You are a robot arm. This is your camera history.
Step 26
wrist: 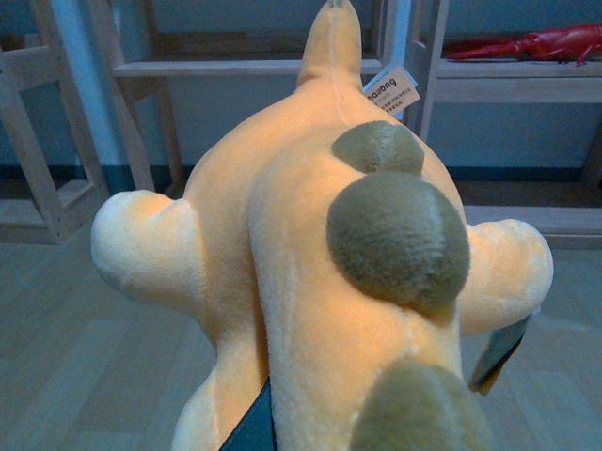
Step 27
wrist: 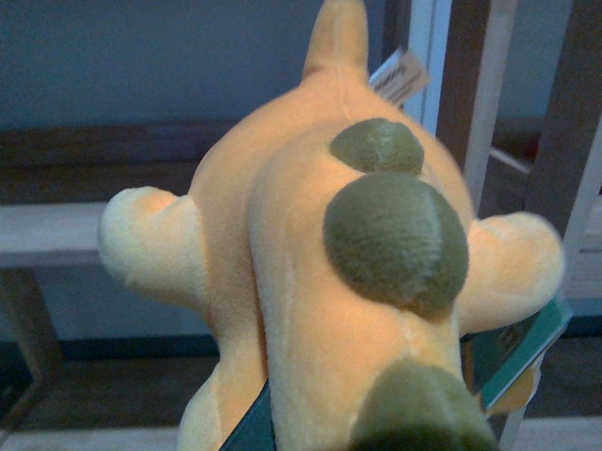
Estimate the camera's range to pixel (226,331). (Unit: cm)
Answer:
11.4
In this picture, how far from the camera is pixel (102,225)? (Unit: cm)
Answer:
13.5
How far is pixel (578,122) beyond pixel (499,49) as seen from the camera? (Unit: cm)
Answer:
5.0
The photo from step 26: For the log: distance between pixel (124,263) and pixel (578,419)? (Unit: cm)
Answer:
77.4
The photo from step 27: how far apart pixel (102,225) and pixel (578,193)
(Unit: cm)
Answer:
35.3
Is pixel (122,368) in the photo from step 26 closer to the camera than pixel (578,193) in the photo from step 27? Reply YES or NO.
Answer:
NO
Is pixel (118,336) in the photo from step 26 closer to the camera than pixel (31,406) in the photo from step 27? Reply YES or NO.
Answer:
NO
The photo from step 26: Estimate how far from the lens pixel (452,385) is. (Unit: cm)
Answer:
5.4
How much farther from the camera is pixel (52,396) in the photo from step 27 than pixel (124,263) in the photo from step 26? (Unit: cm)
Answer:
55.3
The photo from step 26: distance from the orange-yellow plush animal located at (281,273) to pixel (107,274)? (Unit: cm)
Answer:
9.0
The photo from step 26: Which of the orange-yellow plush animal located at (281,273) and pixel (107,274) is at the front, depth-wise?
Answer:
orange-yellow plush animal located at (281,273)
